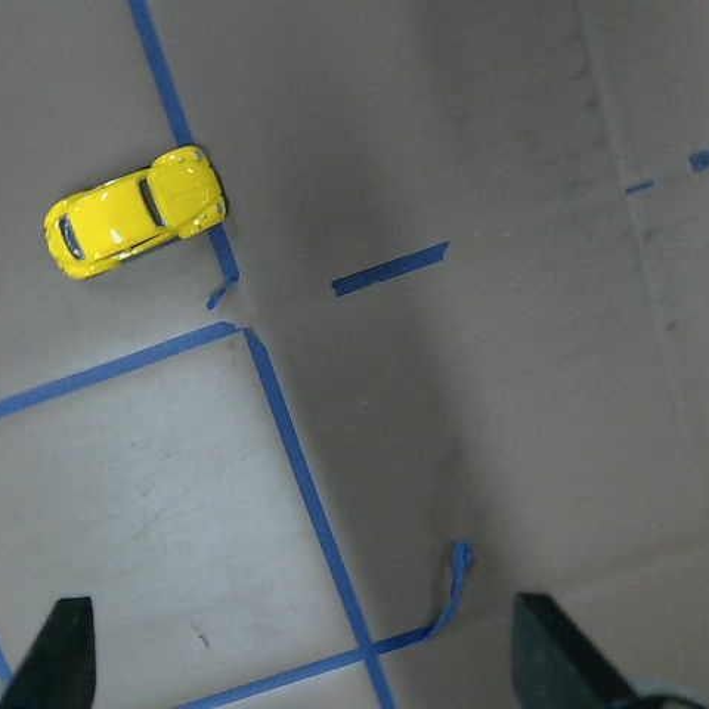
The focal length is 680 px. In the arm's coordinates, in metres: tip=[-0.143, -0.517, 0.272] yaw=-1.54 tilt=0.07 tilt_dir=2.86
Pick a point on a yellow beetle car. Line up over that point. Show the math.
Yellow beetle car: pixel (166, 203)
Going straight down, the gripper lands at: (283, 371)
Offset right in the picture ≈ -0.067 m
Offset up in the picture ≈ 0.104 m
Picture right, in the arm's axes = (cos(yaw), sin(yaw)) = (cos(-1.54), sin(-1.54)) = (0.031, -1.000)
Picture up, in the arm's axes = (-sin(yaw), cos(yaw)) = (1.000, 0.031)
Move = offset right · picture right + offset up · picture up = -0.067 · (0.031, -1.000) + 0.104 · (1.000, 0.031) = (0.102, 0.070) m
Target = tip + move = (-0.143, -0.517) + (0.102, 0.070) = (-0.041, -0.447) m
Distance to move = √(0.102² + 0.070²) = 0.124 m
Lined up before the move (within 0.02 m)? 0.124 ≥ 0.02, so no
